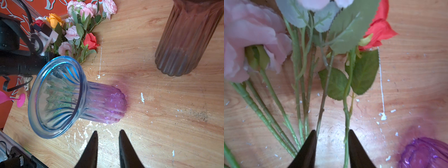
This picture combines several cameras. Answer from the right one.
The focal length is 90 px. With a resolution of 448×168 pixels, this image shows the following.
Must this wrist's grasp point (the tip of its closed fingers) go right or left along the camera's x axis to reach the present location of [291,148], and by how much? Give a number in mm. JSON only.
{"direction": "left", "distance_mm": 61}

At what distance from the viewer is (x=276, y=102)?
128 mm

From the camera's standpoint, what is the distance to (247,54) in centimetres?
8.1

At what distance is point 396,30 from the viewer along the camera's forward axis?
0.523 ft

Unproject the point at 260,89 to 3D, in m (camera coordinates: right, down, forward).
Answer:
(-0.101, 0.007, 0.121)

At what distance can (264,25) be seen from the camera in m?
0.069

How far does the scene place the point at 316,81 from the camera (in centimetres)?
13.7

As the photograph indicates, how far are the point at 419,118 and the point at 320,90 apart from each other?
196 millimetres

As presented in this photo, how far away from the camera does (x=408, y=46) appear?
168 mm

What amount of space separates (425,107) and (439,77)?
6.0 cm

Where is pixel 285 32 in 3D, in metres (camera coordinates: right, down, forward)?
(-0.054, -0.052, 0.097)

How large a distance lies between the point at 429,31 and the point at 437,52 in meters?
0.040

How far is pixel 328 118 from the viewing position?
148 mm

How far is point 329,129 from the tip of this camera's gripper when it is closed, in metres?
0.057

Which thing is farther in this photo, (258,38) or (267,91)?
(267,91)

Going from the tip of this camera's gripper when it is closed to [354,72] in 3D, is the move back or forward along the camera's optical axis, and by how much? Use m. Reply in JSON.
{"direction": "forward", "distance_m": 0.018}

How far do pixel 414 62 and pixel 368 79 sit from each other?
13.1cm

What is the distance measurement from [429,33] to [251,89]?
30.0cm

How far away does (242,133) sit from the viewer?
122mm

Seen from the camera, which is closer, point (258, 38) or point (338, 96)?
point (258, 38)

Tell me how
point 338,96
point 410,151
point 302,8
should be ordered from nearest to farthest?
point 302,8, point 338,96, point 410,151

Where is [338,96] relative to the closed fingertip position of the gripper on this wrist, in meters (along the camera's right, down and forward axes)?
(0.008, -0.034, 0.018)

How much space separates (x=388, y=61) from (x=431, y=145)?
0.487 feet

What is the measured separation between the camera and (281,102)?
12.9cm

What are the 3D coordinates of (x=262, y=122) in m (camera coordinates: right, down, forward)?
(-0.102, 0.051, 0.126)

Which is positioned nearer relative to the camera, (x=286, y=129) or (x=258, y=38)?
(x=258, y=38)

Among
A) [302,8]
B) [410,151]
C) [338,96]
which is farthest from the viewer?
[410,151]
